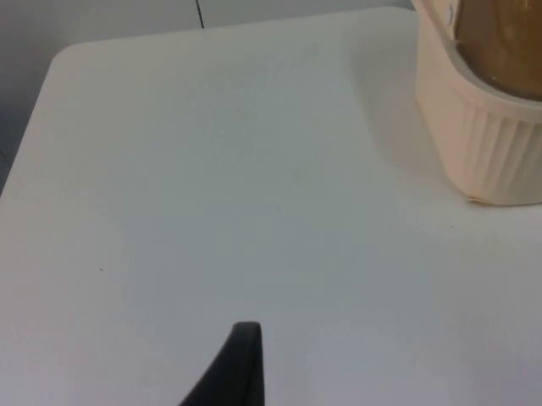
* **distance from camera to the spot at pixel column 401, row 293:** 43.5 cm
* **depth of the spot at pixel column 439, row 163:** 52.8 cm
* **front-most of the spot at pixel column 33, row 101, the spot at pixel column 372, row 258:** the spot at pixel column 372, row 258
